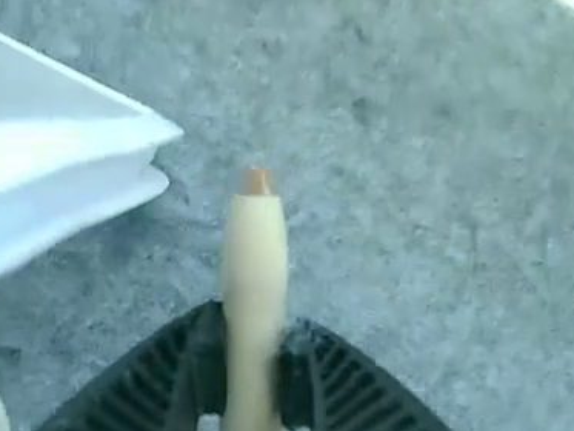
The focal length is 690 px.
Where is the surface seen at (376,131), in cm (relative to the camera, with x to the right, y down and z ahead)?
(3.1, -2.9, 23.6)

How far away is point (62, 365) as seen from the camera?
8.30 inches

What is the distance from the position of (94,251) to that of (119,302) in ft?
0.058

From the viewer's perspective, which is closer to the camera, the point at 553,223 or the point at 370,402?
the point at 370,402

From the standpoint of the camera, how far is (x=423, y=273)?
229mm

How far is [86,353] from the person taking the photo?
212mm

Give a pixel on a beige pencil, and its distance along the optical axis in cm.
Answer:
(253, 240), 12.0 cm

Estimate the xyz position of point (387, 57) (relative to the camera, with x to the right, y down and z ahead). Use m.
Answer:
(0.035, -0.056, 0.242)

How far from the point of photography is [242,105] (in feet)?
0.764

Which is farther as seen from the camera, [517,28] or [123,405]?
[517,28]

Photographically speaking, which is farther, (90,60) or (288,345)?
(90,60)

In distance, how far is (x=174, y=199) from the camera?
22.4 cm

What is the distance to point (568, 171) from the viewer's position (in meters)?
0.241

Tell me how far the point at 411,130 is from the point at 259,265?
132 millimetres

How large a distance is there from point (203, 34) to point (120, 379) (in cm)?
15.6

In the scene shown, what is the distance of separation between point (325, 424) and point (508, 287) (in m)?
0.147

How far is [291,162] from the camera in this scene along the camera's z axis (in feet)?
0.758

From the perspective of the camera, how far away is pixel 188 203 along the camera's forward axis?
0.224 metres
